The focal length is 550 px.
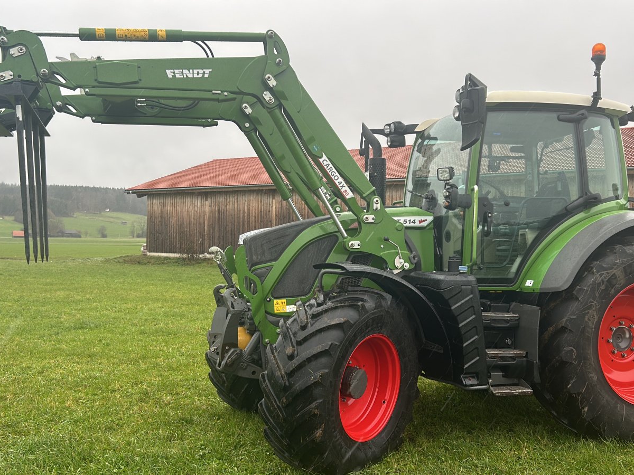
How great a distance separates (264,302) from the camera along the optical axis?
4152 millimetres

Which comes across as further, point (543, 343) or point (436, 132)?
point (436, 132)

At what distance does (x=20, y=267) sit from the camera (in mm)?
21456

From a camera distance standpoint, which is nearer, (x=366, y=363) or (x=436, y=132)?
(x=366, y=363)

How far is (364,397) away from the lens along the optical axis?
383 cm

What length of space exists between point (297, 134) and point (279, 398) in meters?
2.03

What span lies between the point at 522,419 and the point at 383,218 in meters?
2.07

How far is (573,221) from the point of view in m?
4.45

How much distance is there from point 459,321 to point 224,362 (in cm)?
175

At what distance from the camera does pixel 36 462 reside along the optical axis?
3716 millimetres

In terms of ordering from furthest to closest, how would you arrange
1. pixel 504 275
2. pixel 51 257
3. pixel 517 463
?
pixel 51 257
pixel 504 275
pixel 517 463

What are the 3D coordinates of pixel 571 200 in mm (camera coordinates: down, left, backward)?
(-312, -2169, -4589)

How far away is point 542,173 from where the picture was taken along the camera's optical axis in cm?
455

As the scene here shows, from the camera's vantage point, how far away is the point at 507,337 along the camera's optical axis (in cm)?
416

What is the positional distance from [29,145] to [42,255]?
814 millimetres

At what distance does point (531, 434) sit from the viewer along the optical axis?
415cm

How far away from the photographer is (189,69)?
4.02 metres

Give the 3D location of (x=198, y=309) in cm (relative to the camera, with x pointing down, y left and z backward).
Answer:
(144, 237, -1103)

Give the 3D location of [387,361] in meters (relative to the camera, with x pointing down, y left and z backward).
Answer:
(0.87, -0.50, -3.83)

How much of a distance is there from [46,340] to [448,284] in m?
6.44

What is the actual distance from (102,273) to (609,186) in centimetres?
1801

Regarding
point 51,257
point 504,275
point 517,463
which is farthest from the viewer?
point 51,257

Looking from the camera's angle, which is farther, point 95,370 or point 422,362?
point 95,370
